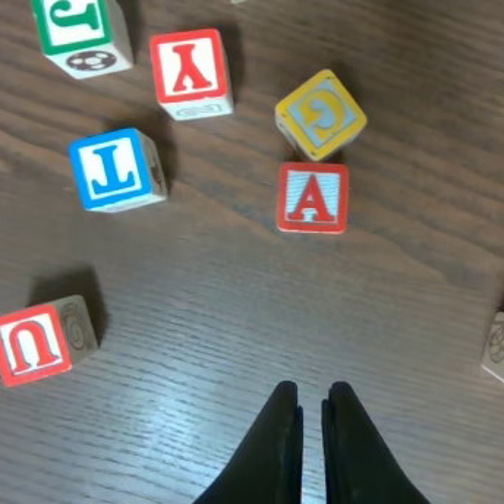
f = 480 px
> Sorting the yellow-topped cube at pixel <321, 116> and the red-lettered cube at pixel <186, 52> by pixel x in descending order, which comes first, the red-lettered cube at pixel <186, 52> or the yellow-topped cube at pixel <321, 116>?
the yellow-topped cube
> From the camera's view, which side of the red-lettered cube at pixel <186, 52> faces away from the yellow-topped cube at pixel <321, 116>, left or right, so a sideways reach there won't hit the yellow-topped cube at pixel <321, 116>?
left
